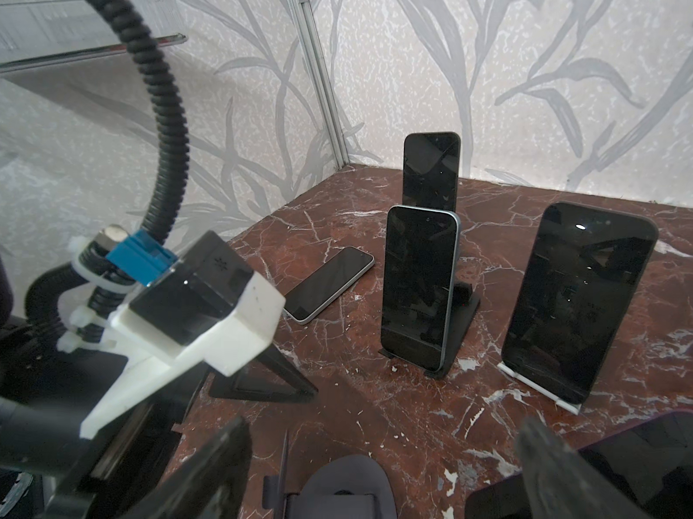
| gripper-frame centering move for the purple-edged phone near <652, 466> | right: 0.112 metres; down: 0.035 metres |
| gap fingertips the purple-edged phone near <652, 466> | 0.118 metres |
